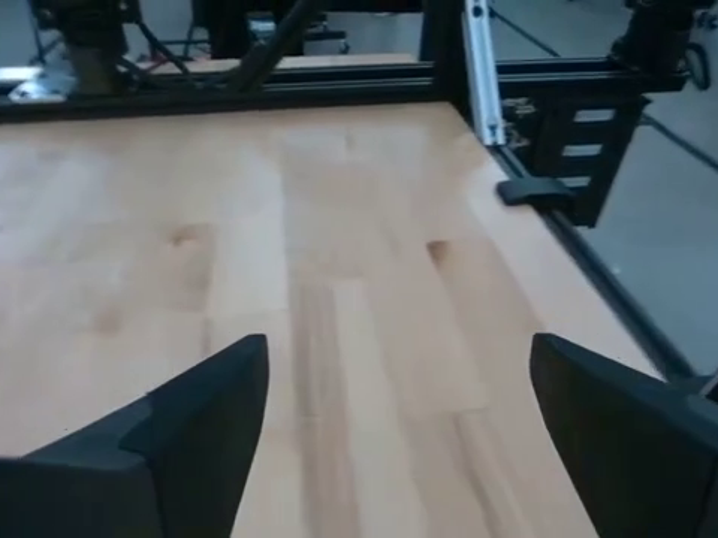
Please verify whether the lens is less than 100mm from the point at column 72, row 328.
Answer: No.
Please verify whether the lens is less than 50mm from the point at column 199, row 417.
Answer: No.
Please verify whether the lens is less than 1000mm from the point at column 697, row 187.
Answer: No.
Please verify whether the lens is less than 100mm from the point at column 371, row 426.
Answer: No.
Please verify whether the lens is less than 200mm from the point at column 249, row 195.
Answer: No.
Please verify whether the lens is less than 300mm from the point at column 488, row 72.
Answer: No.
